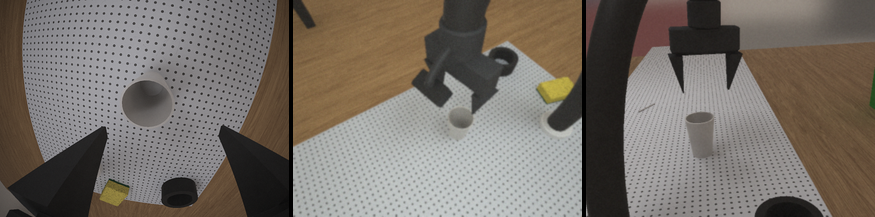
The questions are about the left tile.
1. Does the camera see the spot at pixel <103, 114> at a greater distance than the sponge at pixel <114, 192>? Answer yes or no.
no
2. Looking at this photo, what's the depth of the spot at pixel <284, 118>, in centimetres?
94.9 cm
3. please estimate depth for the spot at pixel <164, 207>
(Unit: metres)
1.674 m
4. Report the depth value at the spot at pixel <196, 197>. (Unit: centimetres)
34.1 cm
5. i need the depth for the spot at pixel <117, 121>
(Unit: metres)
0.312 m
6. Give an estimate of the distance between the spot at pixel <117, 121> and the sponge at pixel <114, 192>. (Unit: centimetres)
23.8 cm
